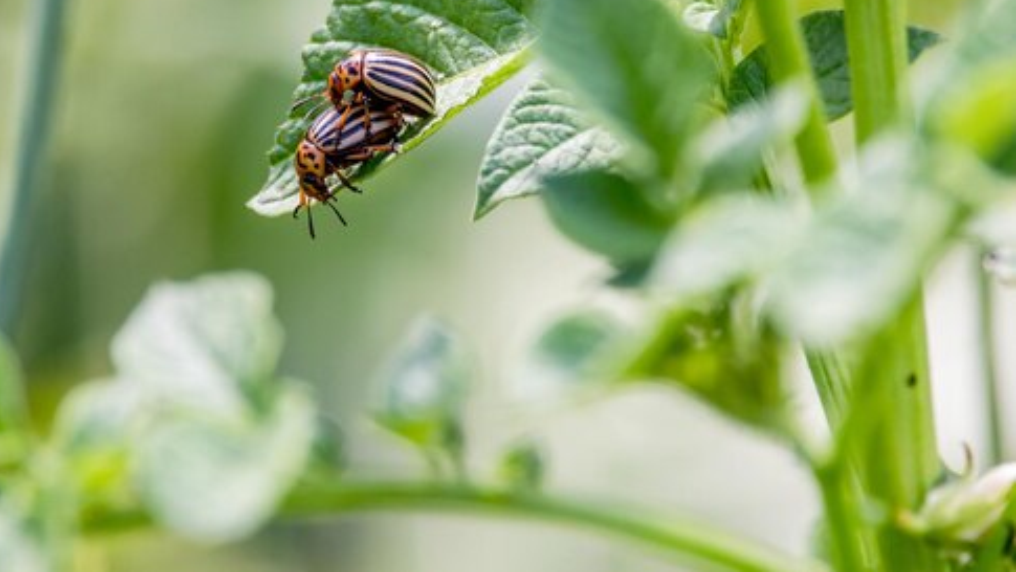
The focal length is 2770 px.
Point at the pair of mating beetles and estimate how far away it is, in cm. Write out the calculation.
Location: (359, 120)
Opposite edges: (292, 214), (409, 57)
Size in the image = √((409 − 292)² + (214 − 57)²) = 196 px
Actual size ≈ 1.5 cm
Distance = focal length × actual size ÷ size in the image = 2770 × 1.5 ÷ 196 = 21.2 cm
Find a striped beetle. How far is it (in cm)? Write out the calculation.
Location: (340, 154)
Opposite edges: (292, 214), (384, 110)
Size in the image = √((384 − 292)² + (214 − 110)²) = 139 px
Actual size ≈ 1.1 cm
Distance = focal length × actual size ÷ size in the image = 2770 × 1.1 ÷ 139 = 21.9 cm
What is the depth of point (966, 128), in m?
0.144
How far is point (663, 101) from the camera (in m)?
0.153
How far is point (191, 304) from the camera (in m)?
0.168
